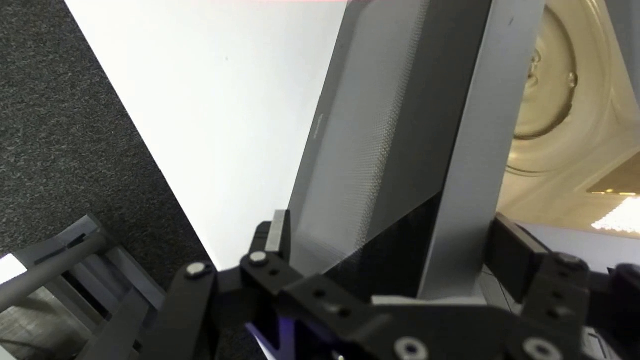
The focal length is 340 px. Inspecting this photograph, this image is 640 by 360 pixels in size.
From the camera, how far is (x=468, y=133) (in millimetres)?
140

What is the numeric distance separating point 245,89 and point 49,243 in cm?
95.6

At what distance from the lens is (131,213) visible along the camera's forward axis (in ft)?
3.78

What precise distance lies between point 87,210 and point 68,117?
1.007 feet

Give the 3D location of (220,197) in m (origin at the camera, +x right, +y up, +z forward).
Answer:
(-0.103, -0.018, 0.355)

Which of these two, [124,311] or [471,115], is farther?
[124,311]

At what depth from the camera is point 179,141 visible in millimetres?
342

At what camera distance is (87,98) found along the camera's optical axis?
111.1 cm

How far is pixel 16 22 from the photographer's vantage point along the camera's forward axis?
105.3 centimetres

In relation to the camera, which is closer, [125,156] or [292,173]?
[292,173]

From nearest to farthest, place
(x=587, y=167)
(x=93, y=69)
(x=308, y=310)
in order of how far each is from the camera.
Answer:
(x=308, y=310)
(x=587, y=167)
(x=93, y=69)

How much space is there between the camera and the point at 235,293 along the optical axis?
0.357 ft

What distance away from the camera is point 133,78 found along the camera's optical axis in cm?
32.9

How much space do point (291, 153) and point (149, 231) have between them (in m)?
0.99

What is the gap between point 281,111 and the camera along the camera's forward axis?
0.37 m

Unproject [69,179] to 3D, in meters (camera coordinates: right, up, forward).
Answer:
(-0.808, 0.001, 1.097)

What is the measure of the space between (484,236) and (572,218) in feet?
0.83
